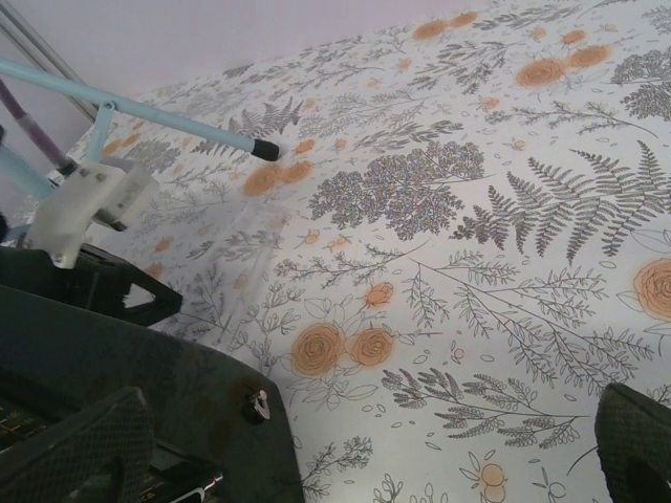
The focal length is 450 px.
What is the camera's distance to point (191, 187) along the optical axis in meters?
0.52

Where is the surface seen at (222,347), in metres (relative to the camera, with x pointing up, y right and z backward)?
(-0.072, -0.083, -0.343)

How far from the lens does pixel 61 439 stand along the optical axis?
74 mm

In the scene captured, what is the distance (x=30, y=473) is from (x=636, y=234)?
294 millimetres

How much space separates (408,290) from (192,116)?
0.48 m

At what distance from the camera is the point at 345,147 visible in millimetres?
439

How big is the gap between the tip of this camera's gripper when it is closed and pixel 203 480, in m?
0.14

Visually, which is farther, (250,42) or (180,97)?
(180,97)

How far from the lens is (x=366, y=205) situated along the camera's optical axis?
0.37 metres

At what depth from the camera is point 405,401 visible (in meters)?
0.25

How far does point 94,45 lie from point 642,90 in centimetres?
78.3

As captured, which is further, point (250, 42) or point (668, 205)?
point (250, 42)

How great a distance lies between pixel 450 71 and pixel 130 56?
1.816ft

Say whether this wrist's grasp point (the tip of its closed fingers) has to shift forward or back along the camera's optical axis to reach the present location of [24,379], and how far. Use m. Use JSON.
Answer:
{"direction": "forward", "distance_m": 0.060}

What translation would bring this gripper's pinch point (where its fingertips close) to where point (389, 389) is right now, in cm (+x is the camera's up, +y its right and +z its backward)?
(-4.7, 2.3, -16.8)

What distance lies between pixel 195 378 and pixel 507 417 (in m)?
0.16

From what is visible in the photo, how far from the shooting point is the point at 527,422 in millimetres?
218

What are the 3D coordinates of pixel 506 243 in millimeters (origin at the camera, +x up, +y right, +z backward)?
(5, 114, -290)

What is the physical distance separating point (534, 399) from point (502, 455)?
0.107 ft

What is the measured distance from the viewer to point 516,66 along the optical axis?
405 mm

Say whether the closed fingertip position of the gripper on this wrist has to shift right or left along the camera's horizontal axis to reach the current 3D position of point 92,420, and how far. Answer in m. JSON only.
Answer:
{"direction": "left", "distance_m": 0.051}

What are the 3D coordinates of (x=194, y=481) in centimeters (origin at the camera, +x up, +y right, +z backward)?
(-9.8, -5.9, -19.3)

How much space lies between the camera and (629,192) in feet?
0.90

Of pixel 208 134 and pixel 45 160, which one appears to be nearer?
pixel 208 134

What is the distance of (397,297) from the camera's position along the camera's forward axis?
0.991ft

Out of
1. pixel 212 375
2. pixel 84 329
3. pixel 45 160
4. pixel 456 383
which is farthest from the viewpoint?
pixel 45 160

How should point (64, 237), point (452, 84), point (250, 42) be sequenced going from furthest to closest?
point (250, 42)
point (452, 84)
point (64, 237)
